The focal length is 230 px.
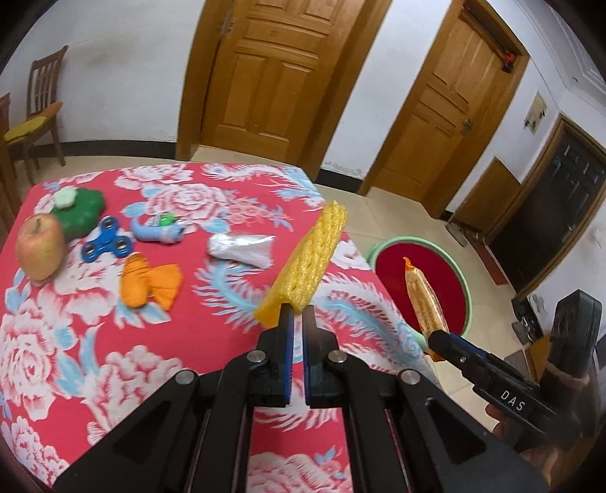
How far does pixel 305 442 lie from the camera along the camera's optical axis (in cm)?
14.5

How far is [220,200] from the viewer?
0.318m

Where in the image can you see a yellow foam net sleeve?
(309, 262)

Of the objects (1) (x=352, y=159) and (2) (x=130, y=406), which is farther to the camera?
(1) (x=352, y=159)

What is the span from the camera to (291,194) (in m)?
0.382

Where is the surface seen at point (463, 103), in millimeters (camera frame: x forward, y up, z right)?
(1305, 1244, 1373)

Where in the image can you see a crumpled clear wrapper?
(242, 248)

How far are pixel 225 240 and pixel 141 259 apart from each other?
9.1 cm

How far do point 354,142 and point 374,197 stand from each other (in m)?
0.544

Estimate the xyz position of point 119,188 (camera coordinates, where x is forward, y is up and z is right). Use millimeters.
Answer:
(270, 96, -277)

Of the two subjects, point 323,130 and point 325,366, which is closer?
point 325,366

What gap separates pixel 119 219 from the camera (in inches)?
9.24

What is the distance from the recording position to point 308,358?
80 mm

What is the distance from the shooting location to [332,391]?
6.6cm

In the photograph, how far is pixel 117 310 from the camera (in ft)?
0.549

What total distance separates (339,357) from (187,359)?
153 millimetres

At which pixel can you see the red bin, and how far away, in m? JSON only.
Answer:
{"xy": [457, 275], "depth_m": 0.411}

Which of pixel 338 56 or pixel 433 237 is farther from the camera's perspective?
pixel 433 237

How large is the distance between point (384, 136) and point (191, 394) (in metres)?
1.667

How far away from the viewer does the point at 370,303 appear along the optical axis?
0.885 ft

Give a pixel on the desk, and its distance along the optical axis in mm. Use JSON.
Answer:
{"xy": [114, 341], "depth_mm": 147}
